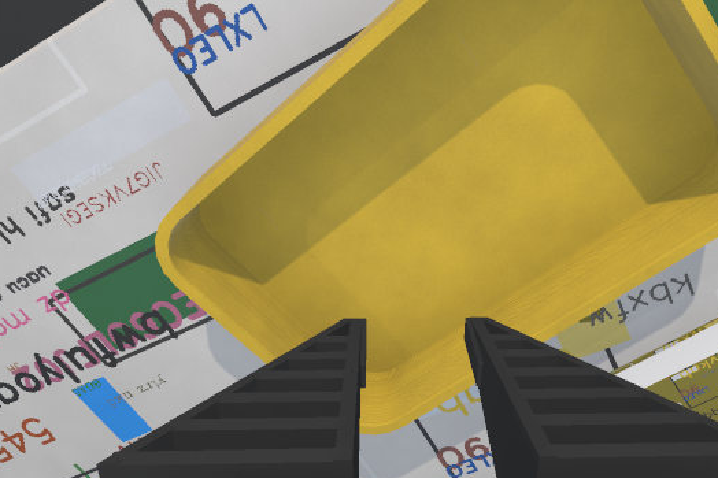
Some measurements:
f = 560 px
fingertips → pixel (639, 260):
11.6 cm
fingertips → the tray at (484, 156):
10.8 cm
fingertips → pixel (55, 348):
22.5 cm
